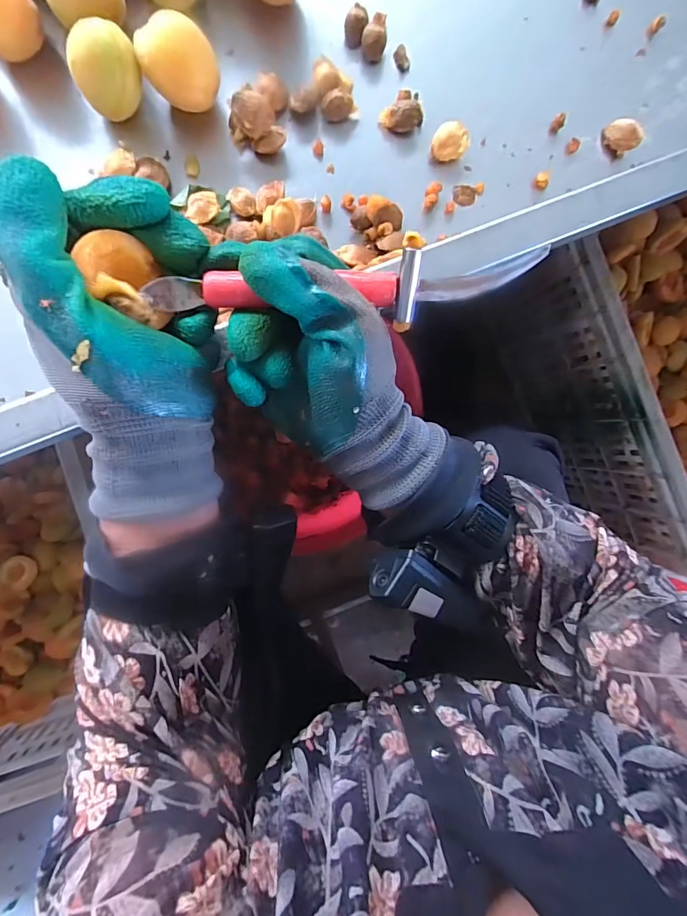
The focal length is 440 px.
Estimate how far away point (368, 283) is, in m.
0.208
